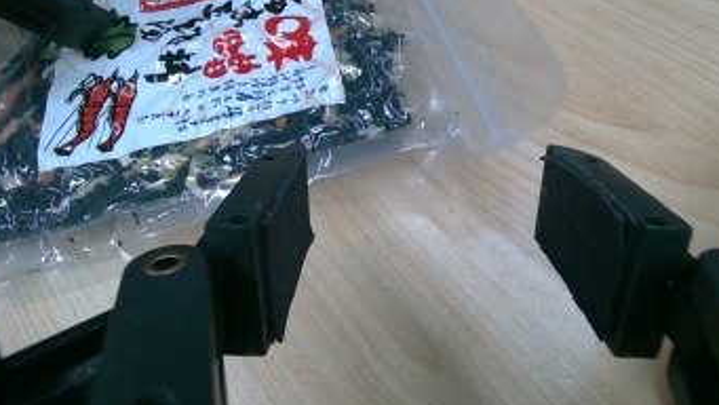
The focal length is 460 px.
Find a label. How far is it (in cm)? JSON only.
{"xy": [226, 66], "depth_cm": 19.2}
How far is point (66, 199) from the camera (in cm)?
16.9
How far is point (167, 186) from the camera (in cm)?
16.6
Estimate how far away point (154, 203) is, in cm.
16.4
